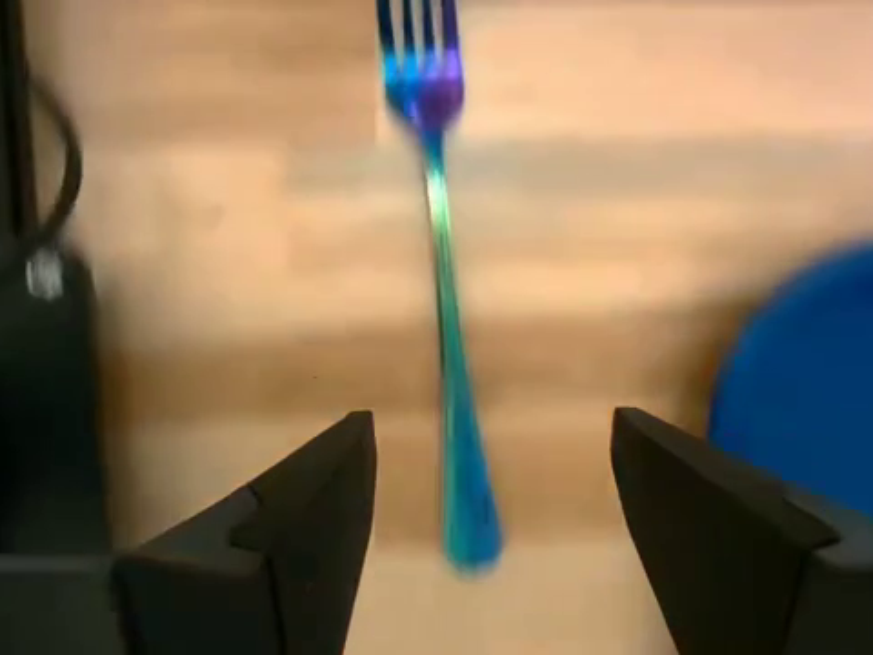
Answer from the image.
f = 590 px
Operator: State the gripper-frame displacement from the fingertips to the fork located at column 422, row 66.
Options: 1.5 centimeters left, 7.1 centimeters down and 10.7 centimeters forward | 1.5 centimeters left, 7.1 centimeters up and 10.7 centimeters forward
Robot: 1.5 centimeters left, 7.1 centimeters up and 10.7 centimeters forward
